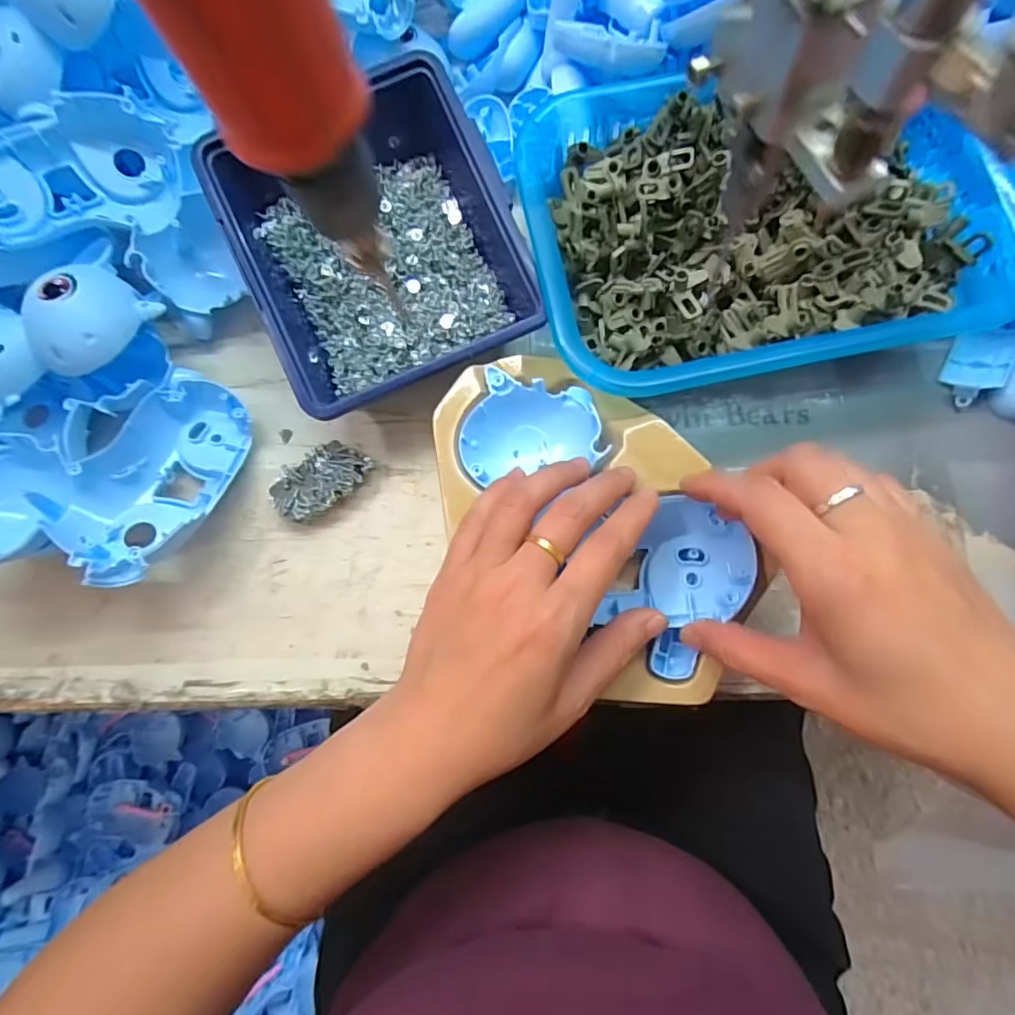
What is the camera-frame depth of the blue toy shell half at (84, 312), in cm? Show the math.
Opposite edges: (46, 369), (132, 286)
Physical size across the line of sight ≈ 6.6 cm
Size in the image = sqrt((132 - 46)^2 + (369 - 286)^2) = 120 px
Focal length ≈ 540 px
Distance = focal length * physical size / size in the image = 540 * 6.6 / 120 = 29.7 cm
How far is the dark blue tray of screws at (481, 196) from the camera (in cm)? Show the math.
Opposite edges: (370, 73), (486, 354)
Physical size across the line of sight ≈ 17.6 cm
Size in the image = sqrt((486 - 370)^2 + (354 - 73)^2) = 304 px
Distance = focal length * physical size / size in the image = 540 * 17.6 / 304 = 31.3 cm
